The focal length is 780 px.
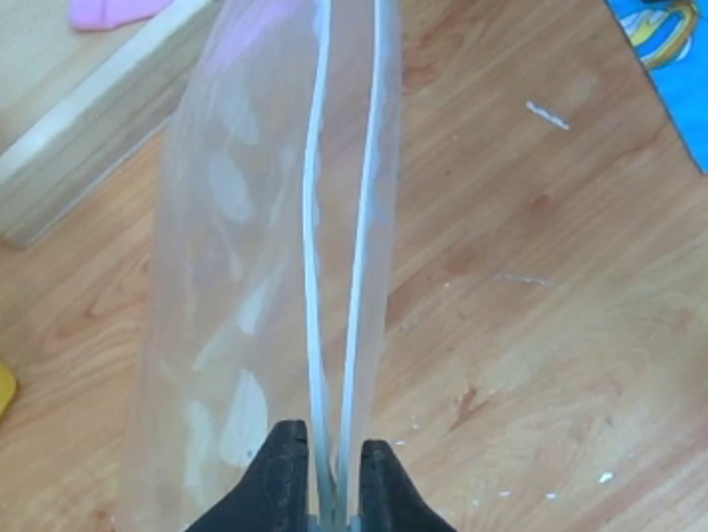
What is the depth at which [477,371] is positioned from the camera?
14.91 inches

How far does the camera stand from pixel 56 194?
43.3 cm

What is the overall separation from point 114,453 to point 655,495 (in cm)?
26.7

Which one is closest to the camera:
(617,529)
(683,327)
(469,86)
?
(617,529)

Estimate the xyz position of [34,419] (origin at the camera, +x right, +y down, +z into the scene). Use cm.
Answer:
(-17.3, 8.3, 41.1)

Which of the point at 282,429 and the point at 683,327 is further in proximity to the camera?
the point at 683,327

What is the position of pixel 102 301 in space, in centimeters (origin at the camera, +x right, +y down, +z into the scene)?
(-13.9, 2.0, 42.7)

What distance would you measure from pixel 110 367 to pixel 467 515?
0.203 metres

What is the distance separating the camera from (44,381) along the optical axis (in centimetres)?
41.8

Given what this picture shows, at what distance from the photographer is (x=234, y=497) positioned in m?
0.105

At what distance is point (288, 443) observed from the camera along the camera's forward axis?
134 millimetres

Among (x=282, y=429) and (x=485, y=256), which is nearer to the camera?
(x=282, y=429)

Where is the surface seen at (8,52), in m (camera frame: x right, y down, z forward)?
(-0.211, -0.130, 0.488)

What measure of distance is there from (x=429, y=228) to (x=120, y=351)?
0.177 meters

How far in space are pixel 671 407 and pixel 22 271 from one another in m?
0.352

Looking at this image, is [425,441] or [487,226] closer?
[425,441]

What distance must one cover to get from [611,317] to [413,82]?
0.166 metres

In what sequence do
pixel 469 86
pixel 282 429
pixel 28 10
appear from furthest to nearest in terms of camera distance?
pixel 28 10, pixel 469 86, pixel 282 429

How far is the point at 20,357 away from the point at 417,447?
0.740 feet

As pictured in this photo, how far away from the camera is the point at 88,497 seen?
392 mm

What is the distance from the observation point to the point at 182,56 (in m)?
0.430

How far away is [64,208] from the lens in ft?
1.457

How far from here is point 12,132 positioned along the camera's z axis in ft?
1.538
